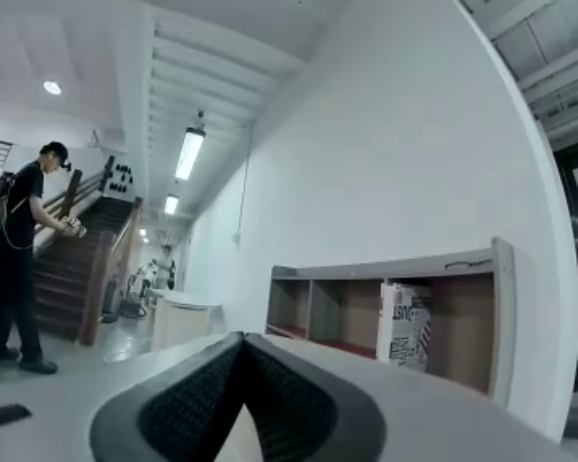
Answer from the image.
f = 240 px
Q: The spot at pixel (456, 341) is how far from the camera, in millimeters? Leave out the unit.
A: 512
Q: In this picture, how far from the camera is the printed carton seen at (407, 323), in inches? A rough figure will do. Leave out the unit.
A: 21
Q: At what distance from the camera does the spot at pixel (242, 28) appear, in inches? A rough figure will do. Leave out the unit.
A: 50
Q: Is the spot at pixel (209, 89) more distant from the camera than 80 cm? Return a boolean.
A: True
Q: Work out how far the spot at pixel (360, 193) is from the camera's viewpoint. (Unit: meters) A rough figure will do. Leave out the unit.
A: 0.92
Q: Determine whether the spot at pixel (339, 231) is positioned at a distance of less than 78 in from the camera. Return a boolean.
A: True
